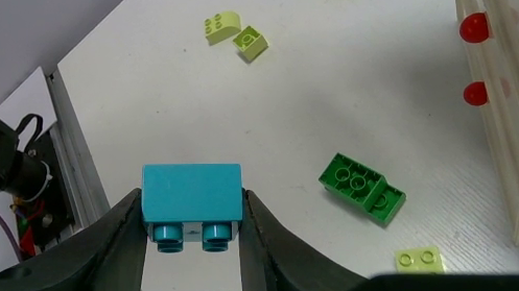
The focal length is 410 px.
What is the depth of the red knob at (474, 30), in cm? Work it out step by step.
Actual size ≈ 1.8 cm
Edge pixels: (471, 15), (477, 42)
Size in pixels = sqrt((477 - 471)^2 + (42 - 15)^2) = 28 px
Depth = focal length * actual size / size in pixels = 410 * 1.8 / 28 = 26.4 cm
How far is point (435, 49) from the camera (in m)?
0.401
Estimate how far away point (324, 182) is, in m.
0.365
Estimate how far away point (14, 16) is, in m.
0.752
